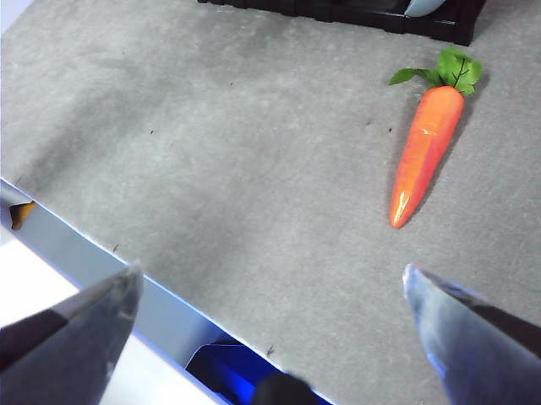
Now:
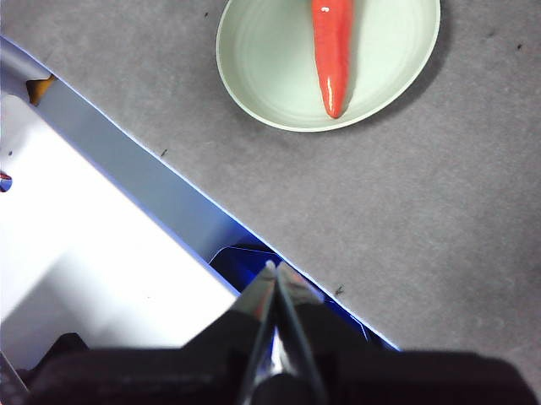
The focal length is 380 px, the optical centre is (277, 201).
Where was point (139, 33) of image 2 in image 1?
[97, 152]
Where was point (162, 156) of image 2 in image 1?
[114, 251]
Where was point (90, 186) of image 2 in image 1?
[49, 286]
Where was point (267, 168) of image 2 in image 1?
[204, 249]
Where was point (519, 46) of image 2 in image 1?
[390, 130]
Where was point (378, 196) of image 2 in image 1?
[296, 260]
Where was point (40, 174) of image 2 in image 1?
[6, 281]
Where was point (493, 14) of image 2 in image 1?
[368, 109]
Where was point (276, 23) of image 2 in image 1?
[207, 133]
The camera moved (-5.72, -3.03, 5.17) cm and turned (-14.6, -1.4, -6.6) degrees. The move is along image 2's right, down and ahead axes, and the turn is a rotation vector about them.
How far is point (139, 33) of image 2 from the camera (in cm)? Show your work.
Same point in image 1: (97, 152)
Lens distortion: small
Corrected for the turn = (97, 152) rotated by (14.6, 1.4, 6.6) degrees = (108, 27)
Disparity in x = 108 − 139 = -31 px
Pixels from centre = 108 − 277 = -169 px
Depth = (focal length × move right − pixels from centre × move ahead) / disparity = (380 × (-5.72) − (-169) × 5.17) / (-31) = (-2173.6 − (-873.73)) / (-31) = -1299.87 / (-31) = 41.9 cm
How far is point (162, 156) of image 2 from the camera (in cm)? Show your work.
Same point in image 1: (114, 251)
Lens distortion: small
Corrected for the turn = (114, 251) rotated by (14.6, 1.4, 6.6) degrees = (125, 135)
Disparity in x = 125 − 162 = -37 px
Pixels from centre = 125 − 277 = -152 px
Depth = (focal length × move right − pixels from centre × move ahead) / disparity = (380 × (-5.72) − (-152) × 5.17) / (-37) = (-2173.6 − (-785.84)) / (-37) = -1387.76 / (-37) = 37.5 cm
